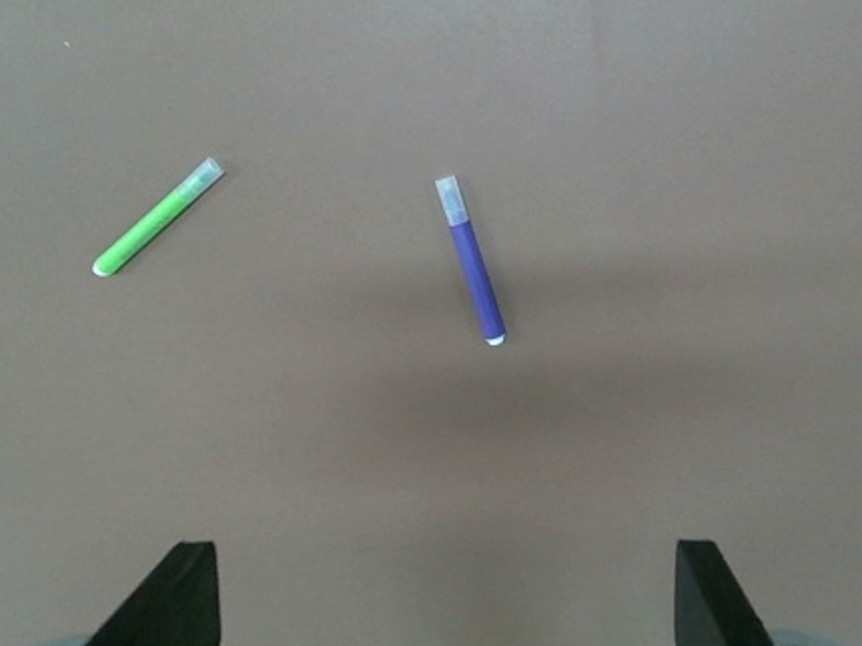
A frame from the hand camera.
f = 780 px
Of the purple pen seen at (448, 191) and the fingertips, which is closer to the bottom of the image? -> the fingertips
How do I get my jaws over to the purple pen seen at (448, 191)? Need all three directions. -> 1.1 inches to the left, 3.2 inches up and 16.6 inches forward
